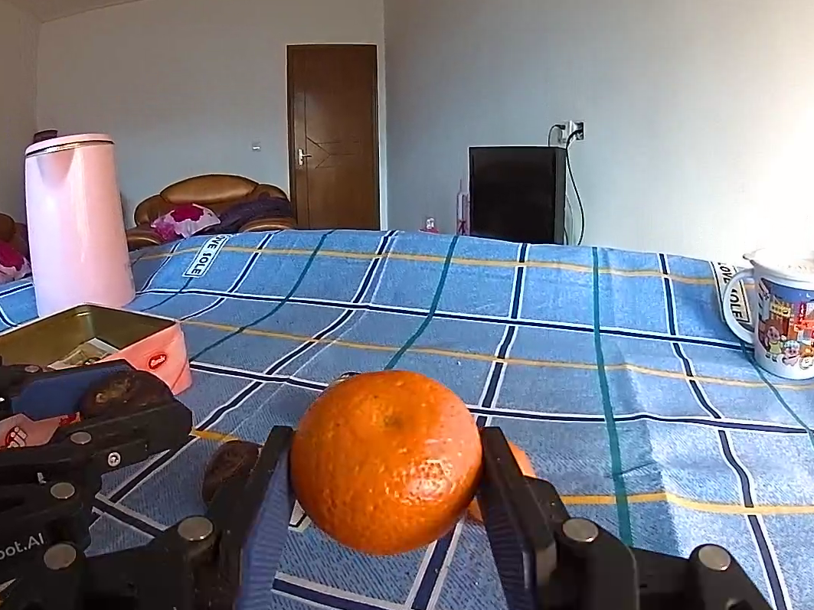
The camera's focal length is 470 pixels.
If one sentence says the printed mug is not left of centre and another says the printed mug is not right of centre, which sentence is correct, the first or the second?
a. the first
b. the second
a. the first
Suppose a robot drags the printed mug a little to the left. Relative to the image, is that away from the centre or toward the centre?
a. toward the centre
b. away from the centre
a. toward the centre
If this photo were converted to a disparity image with closer points shown lighter, which would be darker, the printed mug or the large orange mandarin at (x=384, y=464)?
a. the large orange mandarin
b. the printed mug
b. the printed mug
If a card slides sideways across the lens and the pink kettle is still visible after the large orange mandarin at (x=384, y=464) is hidden, which side did the card come from, right or left?
a. left
b. right
b. right
Would the pink kettle be left of centre in a horizontally flipped copy of this image?
a. no
b. yes
a. no
Using a heat-style depth colormap where near is light and far is dark, would the large orange mandarin at (x=384, y=464) or the printed mug be the lighter patch? Pick the printed mug or the large orange mandarin at (x=384, y=464).
a. the large orange mandarin
b. the printed mug
a. the large orange mandarin
